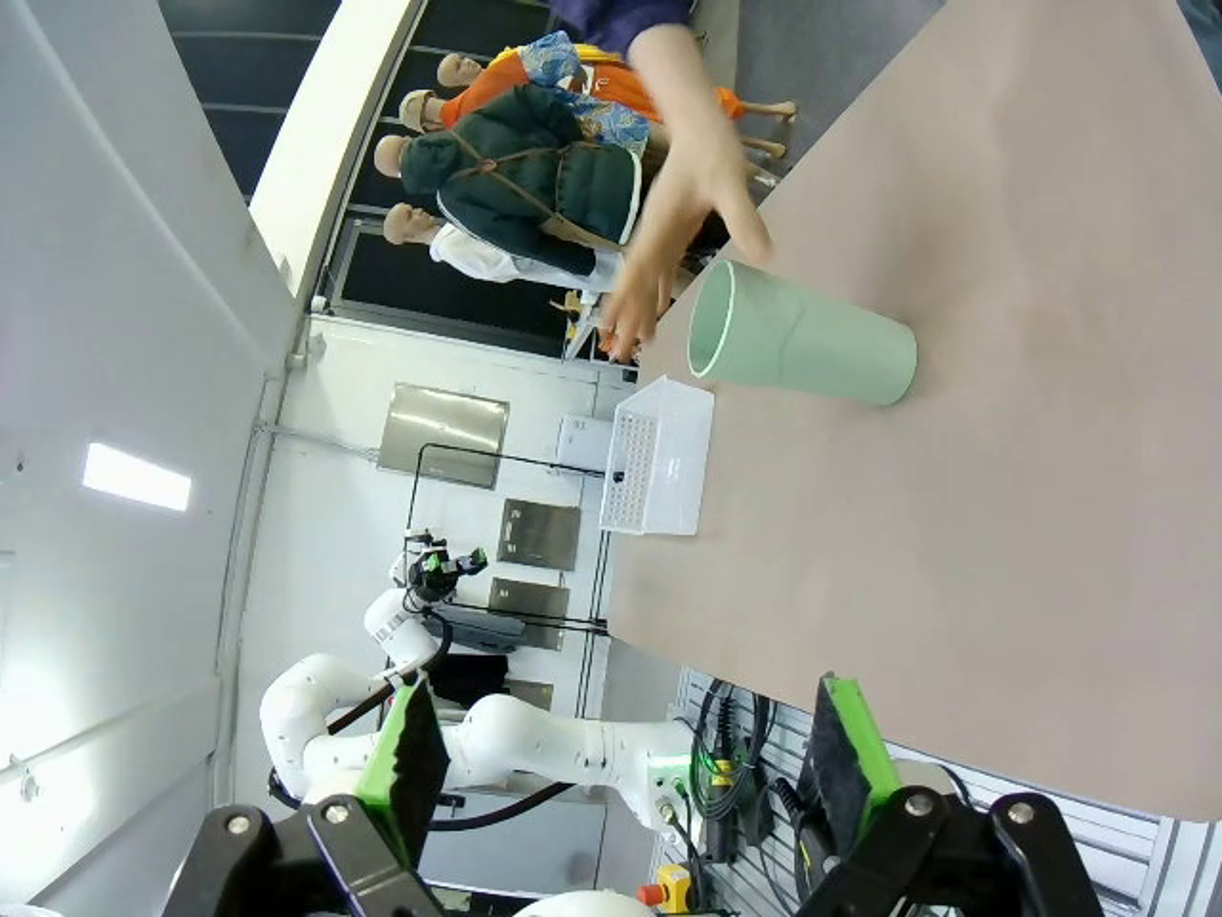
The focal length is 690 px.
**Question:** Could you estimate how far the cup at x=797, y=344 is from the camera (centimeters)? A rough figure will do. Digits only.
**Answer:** 45

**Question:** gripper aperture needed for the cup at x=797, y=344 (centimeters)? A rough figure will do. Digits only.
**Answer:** 7

